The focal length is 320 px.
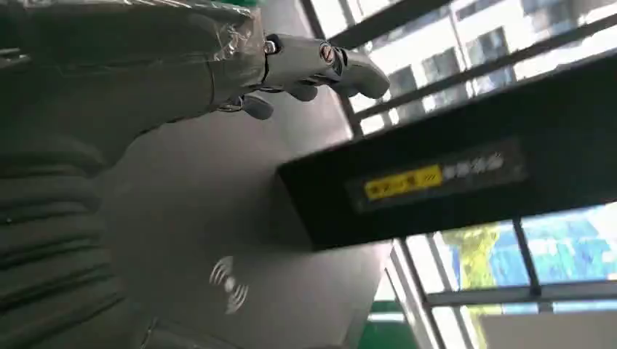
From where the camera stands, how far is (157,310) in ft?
0.703
